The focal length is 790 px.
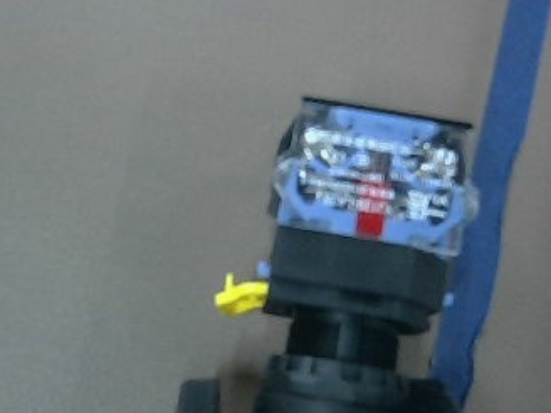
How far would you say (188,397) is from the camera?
147mm

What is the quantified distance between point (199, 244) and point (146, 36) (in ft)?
0.161

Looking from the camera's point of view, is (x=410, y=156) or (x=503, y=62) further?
(x=503, y=62)

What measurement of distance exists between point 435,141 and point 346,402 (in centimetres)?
5.0

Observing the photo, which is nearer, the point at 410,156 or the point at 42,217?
the point at 410,156

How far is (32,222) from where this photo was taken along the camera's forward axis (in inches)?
6.66

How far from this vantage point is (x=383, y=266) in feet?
0.455

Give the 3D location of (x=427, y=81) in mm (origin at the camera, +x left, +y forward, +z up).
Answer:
(-34, 179, 28)

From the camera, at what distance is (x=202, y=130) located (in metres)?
0.175

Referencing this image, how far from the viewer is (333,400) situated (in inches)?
5.20

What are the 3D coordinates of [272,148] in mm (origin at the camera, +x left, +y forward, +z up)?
(1, 175, 13)

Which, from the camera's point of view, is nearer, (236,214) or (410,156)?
(410,156)

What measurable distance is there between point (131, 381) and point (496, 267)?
0.082 meters

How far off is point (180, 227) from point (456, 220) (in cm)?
6.0

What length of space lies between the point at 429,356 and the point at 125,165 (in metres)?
0.078

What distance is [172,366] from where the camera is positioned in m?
0.165

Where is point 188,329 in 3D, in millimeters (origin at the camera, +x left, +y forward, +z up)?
(18, 166, -26)

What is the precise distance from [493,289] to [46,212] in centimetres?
9.8

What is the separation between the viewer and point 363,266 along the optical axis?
0.138 meters

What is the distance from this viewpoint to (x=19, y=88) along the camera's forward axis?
17.5 centimetres

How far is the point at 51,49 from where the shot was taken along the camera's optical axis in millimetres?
177
